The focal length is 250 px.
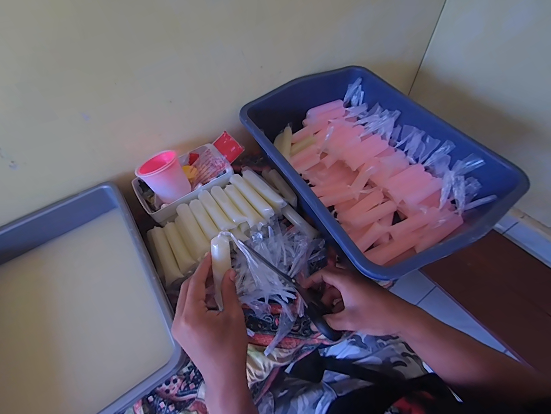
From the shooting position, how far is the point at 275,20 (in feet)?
1.654

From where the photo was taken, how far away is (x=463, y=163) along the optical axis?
50.5 cm

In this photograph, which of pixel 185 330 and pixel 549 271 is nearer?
pixel 185 330

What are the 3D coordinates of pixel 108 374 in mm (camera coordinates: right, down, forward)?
(-270, 271, 411)

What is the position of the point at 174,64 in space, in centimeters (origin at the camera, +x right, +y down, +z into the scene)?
(-17.8, -25.0, 44.8)

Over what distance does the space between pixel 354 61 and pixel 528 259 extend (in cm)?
97.0

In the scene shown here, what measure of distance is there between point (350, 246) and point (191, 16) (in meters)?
0.453

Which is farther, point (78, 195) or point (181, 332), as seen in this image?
point (78, 195)

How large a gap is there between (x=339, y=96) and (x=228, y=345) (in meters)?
0.647

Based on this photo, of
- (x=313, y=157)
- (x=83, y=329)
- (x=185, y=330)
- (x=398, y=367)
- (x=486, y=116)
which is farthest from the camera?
(x=486, y=116)

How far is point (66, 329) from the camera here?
1.352 ft

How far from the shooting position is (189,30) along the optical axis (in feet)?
1.420

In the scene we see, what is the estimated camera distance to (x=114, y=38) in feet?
1.262

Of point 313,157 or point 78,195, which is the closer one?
point 78,195

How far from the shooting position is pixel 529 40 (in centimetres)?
66.1

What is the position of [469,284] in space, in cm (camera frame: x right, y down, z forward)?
(63.2, 25.3, 82.9)

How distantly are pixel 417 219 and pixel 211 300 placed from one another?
0.412 metres

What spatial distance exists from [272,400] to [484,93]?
1.186 m

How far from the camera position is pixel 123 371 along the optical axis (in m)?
0.425

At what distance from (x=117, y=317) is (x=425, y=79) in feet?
3.882

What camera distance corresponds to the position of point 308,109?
0.664 meters

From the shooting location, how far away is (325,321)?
1.180 ft

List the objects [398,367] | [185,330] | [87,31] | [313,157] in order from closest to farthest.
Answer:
1. [185,330]
2. [87,31]
3. [398,367]
4. [313,157]
